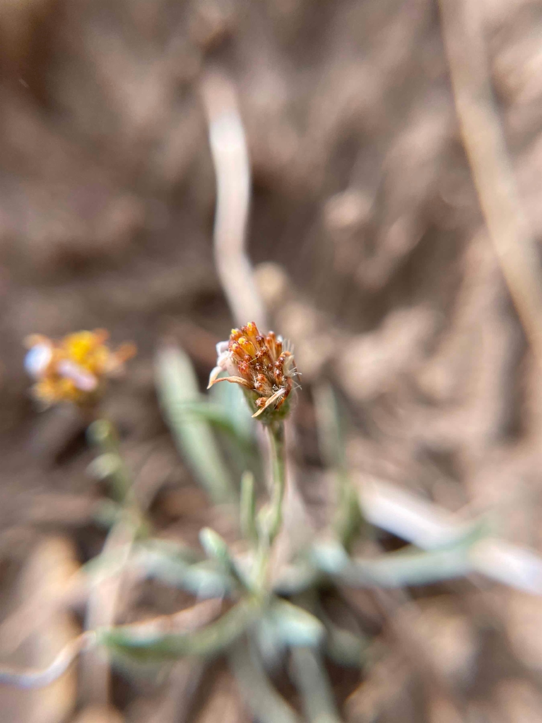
The longest side of the small dried flower head located at <72, 366> is approximately 1 cm.
From the lens, the narrow gray-green leaf located at <191, 426> is about 7 cm away.
